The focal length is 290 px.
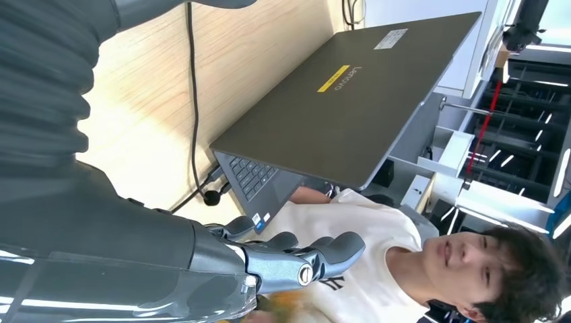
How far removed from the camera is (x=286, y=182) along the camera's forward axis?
2.099 ft

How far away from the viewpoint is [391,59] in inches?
16.12

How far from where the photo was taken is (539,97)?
4.780 m

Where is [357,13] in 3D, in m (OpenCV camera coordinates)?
(0.155, -0.326, 0.617)

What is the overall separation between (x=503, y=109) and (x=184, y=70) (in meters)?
6.258

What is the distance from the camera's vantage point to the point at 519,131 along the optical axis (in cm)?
498.3

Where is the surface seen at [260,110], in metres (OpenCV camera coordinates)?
(-0.040, -0.087, 0.459)

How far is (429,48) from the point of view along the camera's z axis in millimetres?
393

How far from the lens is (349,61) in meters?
0.462

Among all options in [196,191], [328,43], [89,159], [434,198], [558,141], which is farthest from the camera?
[558,141]

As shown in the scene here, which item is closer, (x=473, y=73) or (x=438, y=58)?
(x=438, y=58)

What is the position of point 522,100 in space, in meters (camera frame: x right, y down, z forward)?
(4.056, -1.110, 4.893)

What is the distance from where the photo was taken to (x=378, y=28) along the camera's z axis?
1.687 feet

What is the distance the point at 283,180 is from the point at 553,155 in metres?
5.929

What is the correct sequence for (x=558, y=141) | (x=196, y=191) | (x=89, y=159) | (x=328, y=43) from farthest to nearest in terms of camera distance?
(x=558, y=141)
(x=328, y=43)
(x=196, y=191)
(x=89, y=159)

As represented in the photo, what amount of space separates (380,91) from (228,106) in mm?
222

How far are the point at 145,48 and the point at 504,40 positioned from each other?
0.828m

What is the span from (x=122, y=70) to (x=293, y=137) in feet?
0.666

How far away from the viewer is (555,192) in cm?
453.5

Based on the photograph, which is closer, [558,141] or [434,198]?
[434,198]

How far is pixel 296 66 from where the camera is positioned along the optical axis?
53.7 cm

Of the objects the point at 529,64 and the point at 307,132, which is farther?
the point at 529,64

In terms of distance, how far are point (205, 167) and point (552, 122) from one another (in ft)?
20.338
